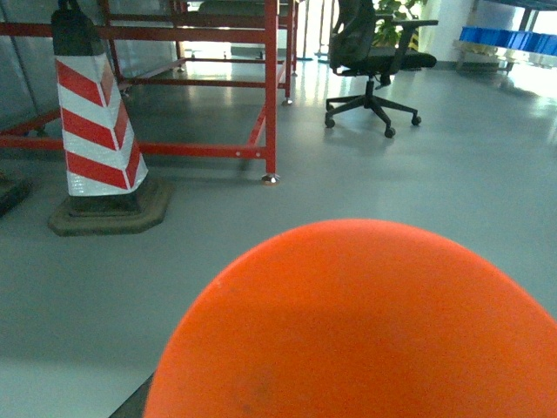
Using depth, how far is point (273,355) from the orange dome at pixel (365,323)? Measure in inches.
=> 0.8 in.
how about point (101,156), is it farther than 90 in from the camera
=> Nope.
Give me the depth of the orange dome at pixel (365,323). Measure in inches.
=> 2.8 in.
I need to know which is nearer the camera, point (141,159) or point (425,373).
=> Point (425,373).
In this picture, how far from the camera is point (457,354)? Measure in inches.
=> 2.7 in.
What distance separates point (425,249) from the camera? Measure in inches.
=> 3.3 in.
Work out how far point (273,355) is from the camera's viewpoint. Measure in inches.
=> 2.7 in.
